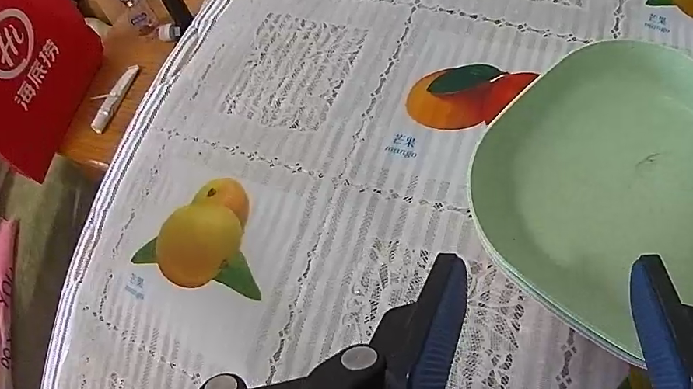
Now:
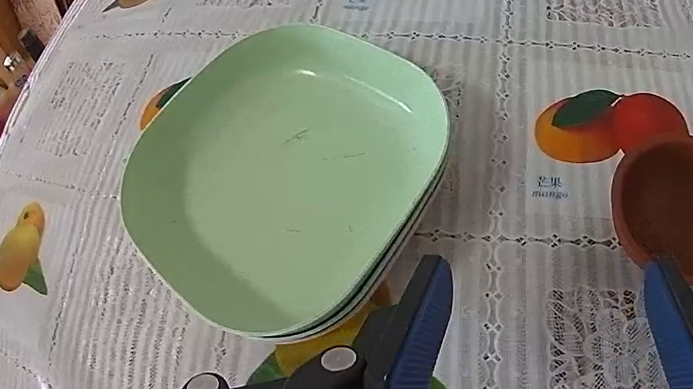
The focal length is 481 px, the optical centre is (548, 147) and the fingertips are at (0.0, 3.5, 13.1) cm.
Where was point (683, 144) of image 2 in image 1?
out of view
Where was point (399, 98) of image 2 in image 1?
out of view
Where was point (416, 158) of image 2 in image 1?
out of view
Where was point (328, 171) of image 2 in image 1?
[688, 200]
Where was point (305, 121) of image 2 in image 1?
[653, 144]
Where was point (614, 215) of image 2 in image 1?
out of view
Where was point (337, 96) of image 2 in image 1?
[684, 123]
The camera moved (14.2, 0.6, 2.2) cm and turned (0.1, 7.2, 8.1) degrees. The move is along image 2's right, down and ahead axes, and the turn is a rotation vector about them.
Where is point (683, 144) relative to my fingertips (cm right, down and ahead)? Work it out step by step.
In image 1: out of view, so can't triangulate
Depth by eye ≈ 21.5 cm
Right of the camera ≈ 6.2 cm
Down from the camera ≈ -0.1 cm
Offset = (right, down, depth) - fingertips = (6.2, -0.1, 21.5) - (0.0, 3.5, 13.1) = (6.2, -3.6, 8.4) cm
If I closed now, would that point be between the fingertips? no
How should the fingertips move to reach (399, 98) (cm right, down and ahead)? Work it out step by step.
In image 1: out of view, so can't triangulate
Depth by eye ≈ 21.5 cm
Right of the camera ≈ -6.9 cm
Down from the camera ≈ -2.3 cm
Offset = (right, down, depth) - fingertips = (-6.9, -2.3, 21.5) - (0.0, 3.5, 13.1) = (-6.9, -5.8, 8.4) cm
If I closed now, would that point be between the fingertips? no
